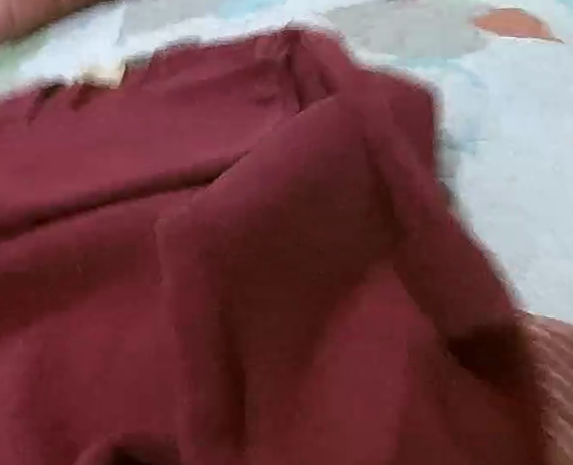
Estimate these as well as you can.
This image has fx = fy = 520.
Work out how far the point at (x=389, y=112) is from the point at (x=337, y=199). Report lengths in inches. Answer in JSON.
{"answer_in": 2.3}
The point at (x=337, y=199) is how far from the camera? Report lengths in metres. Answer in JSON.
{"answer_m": 0.181}
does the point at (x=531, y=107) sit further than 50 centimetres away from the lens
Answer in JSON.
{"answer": false}
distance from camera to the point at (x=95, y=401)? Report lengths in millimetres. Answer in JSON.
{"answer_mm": 164}
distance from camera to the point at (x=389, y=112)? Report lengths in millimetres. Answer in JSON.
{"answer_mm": 214}
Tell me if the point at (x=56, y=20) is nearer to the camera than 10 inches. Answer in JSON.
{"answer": false}
